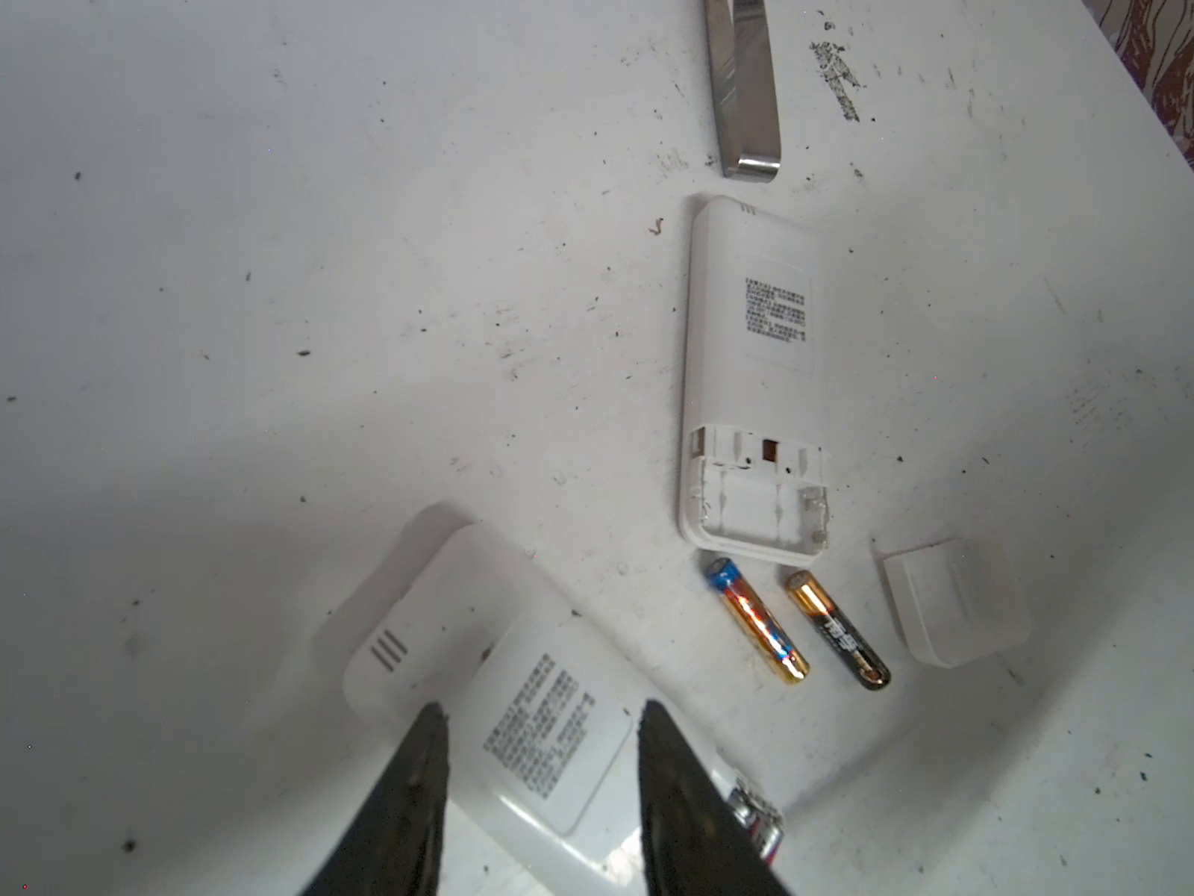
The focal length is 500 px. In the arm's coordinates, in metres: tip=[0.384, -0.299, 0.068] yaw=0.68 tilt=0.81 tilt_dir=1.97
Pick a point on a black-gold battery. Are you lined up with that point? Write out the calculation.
Black-gold battery: pixel (804, 589)
Where the gripper would land, going straight down: (495, 696)
Offset right in the image ~ 0.108 m
Offset up in the image ~ 0.025 m
Image right, in the arm's axes = (cos(yaw), sin(yaw)) = (cos(0.68), sin(0.68)) = (0.778, 0.629)
Image up, in the arm's axes = (-sin(yaw), cos(yaw)) = (-0.629, 0.778)
Move = offset right * image right + offset up * image up = 0.108 * (0.778, 0.629) + 0.025 * (-0.629, 0.778) = (0.068, 0.087) m
Goal = tip + move = (0.384, -0.299) + (0.068, 0.087) = (0.452, -0.212) m
Distance to move = sqrt(0.068**2 + 0.087**2) = 0.110 m
Lined up (within 0.02 m)? 0.110 >= 0.02, so no
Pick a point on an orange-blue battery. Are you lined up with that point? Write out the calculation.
Orange-blue battery: pixel (739, 599)
Where the gripper would land, going straight down: (495, 696)
Offset right in the image ~ 0.082 m
Offset up in the image ~ 0.021 m
Image right, in the arm's axes = (cos(yaw), sin(yaw)) = (cos(0.68), sin(0.68)) = (0.778, 0.629)
Image up, in the arm's axes = (-sin(yaw), cos(yaw)) = (-0.629, 0.778)
Move = offset right * image right + offset up * image up = 0.082 * (0.778, 0.629) + 0.021 * (-0.629, 0.778) = (0.051, 0.068) m
Goal = tip + move = (0.384, -0.299) + (0.051, 0.068) = (0.435, -0.231) m
Distance to move = sqrt(0.051**2 + 0.068**2) = 0.085 m
Lined up (within 0.02 m)? 0.085 >= 0.02, so no
